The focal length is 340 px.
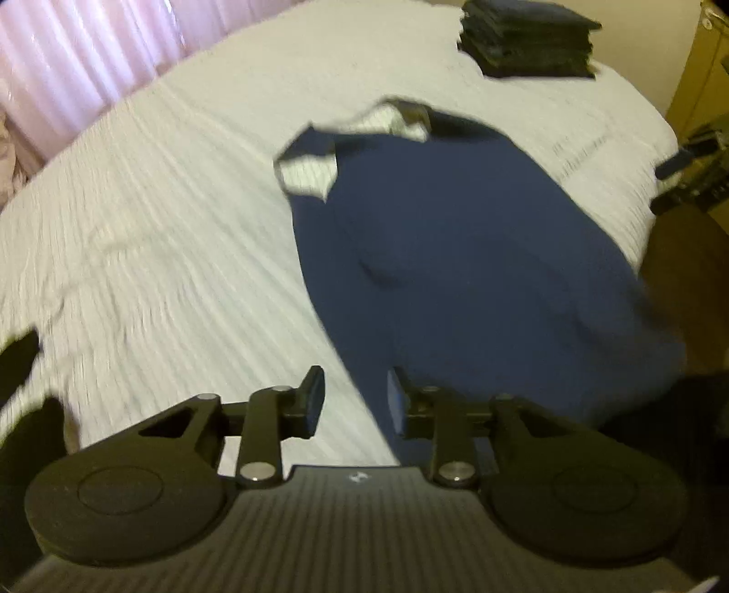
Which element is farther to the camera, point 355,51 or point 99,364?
point 355,51

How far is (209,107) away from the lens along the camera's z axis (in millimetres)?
708

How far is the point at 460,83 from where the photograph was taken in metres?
0.647

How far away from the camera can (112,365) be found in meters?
0.373

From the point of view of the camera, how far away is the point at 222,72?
81.4cm

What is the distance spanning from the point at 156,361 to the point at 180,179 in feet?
1.228

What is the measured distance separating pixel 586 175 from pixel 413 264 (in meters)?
0.398

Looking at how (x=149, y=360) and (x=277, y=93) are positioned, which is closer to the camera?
(x=149, y=360)

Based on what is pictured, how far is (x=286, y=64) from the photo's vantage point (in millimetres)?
773

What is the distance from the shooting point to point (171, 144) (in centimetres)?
64.7

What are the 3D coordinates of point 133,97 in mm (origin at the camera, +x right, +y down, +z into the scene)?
(-833, -726, 879)

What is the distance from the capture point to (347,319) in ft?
1.287

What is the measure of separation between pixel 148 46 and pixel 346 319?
1797mm

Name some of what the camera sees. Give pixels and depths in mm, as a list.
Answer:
- navy blue garment (461,256): 400 mm
- white bed (172,236): 496 mm

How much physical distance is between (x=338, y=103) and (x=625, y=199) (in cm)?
59.7

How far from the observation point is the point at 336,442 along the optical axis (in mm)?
326

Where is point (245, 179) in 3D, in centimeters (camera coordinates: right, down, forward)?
(-20.1, -20.2, 54.4)

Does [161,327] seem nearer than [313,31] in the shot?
Yes
